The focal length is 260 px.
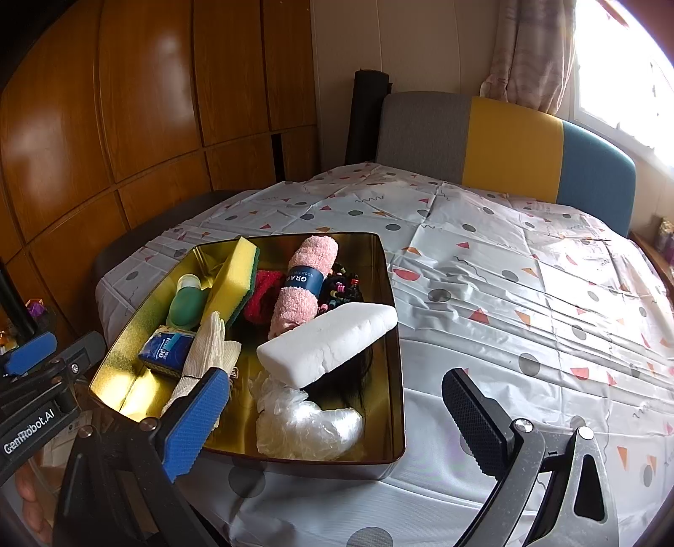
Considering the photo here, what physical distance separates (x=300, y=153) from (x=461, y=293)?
1.28 meters

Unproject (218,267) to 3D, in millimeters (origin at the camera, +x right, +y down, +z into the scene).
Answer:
(-181, -40, 373)

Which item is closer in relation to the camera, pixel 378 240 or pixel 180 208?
pixel 378 240

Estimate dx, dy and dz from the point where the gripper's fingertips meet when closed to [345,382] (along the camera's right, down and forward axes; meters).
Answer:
(0.008, 0.041, 0.086)

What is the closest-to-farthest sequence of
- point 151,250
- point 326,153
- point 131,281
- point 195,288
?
1. point 195,288
2. point 131,281
3. point 151,250
4. point 326,153

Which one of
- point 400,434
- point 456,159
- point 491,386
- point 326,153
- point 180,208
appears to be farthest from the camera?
point 326,153

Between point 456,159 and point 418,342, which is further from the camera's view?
point 456,159

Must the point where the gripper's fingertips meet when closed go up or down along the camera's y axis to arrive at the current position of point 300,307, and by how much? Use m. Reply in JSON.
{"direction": "up", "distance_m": 0.024}

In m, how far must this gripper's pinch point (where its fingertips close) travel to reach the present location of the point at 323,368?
0.03

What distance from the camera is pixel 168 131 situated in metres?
0.65

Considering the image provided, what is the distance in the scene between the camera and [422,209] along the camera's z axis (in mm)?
527

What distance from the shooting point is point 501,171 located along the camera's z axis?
0.72m

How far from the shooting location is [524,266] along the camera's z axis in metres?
0.36

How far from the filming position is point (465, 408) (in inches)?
3.25

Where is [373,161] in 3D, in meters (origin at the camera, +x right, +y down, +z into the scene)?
(0.170, -0.587, 1.036)

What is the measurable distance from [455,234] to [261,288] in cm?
36.3

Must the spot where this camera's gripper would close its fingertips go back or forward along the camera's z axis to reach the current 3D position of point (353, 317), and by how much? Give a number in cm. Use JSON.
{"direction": "forward", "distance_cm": 6.4}

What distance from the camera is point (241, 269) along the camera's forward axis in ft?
0.81

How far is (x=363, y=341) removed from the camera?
0.581 ft

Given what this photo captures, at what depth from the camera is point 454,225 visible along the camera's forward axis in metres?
0.49

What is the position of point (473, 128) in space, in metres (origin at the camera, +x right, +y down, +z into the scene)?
(0.509, -0.609, 0.711)

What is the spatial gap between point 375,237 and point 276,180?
1.09 m

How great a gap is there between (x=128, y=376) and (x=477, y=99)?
3.979 ft

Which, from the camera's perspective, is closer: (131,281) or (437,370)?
(437,370)

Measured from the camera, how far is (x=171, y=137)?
2.215ft

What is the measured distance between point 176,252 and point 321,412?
0.46 m

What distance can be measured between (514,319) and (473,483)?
21.1cm
